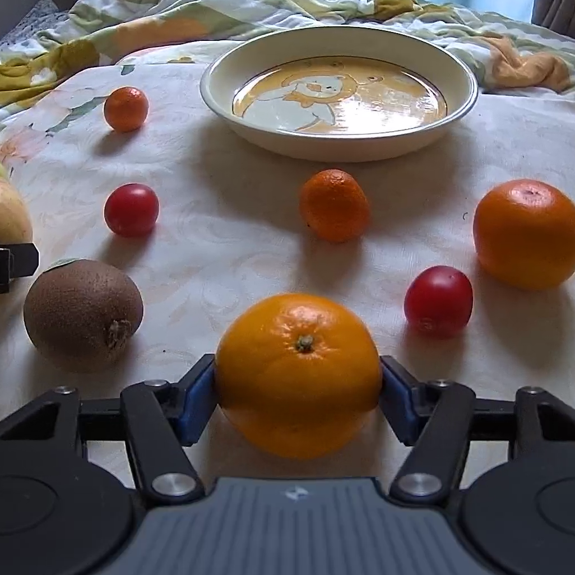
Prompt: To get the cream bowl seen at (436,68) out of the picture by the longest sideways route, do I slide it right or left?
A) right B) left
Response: B)

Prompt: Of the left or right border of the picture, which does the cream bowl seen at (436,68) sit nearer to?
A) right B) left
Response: A)

